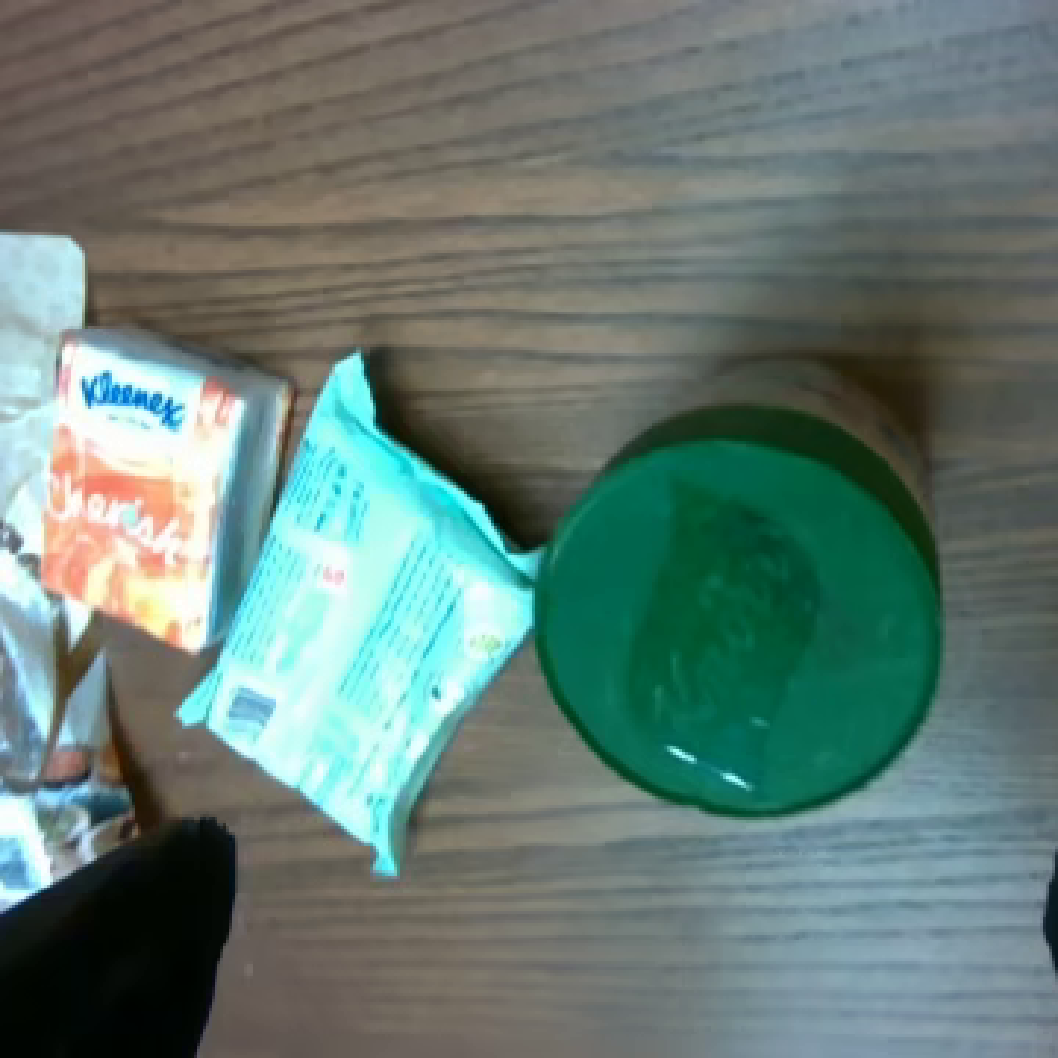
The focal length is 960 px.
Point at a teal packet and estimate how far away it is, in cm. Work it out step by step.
Position in the image: (389, 603)
Edges: (262, 554), (489, 678)
Size in the image = √((489 − 262)² + (678 − 554)²) = 259 px
Physical size ≈ 6.7 cm
Depth = focal length × physical size / size in the image = 960 × 6.7 / 259 = 24.8 cm
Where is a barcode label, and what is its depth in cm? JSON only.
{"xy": [10, 856], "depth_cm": 29.0}
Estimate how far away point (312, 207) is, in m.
0.23
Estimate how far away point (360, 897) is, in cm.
30.1
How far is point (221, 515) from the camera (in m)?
0.24
